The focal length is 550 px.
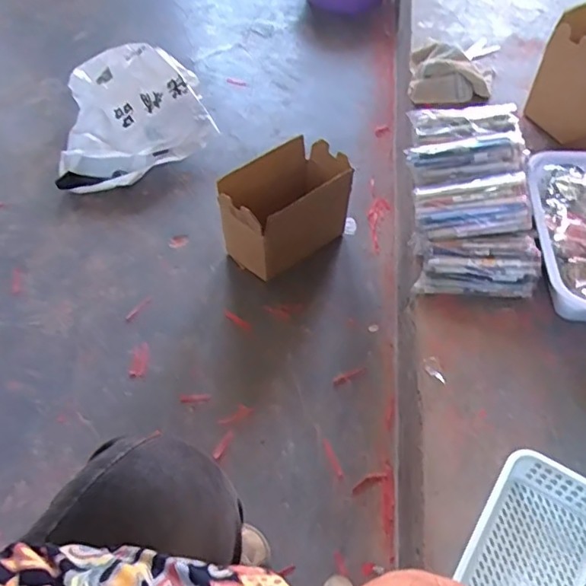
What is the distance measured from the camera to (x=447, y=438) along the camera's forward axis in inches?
25.89

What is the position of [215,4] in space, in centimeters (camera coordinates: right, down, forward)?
(-22.4, -83.9, 160.0)

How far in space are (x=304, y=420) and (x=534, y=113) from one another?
0.65 m

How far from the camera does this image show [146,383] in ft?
3.03

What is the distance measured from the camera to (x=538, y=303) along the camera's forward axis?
0.76m

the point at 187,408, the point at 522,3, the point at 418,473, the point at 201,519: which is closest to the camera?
the point at 201,519

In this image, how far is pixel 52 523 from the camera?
35.1 centimetres

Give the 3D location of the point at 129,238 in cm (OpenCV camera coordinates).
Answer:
(-31.9, -10.6, 107.6)

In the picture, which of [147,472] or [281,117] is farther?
[281,117]

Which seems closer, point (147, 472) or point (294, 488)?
point (147, 472)

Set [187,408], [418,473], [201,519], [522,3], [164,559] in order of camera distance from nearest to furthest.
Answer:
1. [164,559]
2. [201,519]
3. [418,473]
4. [187,408]
5. [522,3]

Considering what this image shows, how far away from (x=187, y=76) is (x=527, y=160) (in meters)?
0.69

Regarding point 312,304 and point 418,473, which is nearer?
point 418,473

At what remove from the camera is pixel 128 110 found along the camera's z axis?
1.12 meters

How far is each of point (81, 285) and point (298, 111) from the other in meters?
0.68

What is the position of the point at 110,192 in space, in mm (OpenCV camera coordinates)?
(-367, -202, 1110)

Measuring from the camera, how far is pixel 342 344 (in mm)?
946

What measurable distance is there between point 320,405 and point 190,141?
0.61 m

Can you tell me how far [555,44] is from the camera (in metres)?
0.86

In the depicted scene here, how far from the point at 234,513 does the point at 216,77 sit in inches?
44.70

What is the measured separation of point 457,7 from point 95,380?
3.522 feet

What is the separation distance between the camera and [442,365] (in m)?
0.71

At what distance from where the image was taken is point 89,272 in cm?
104.4
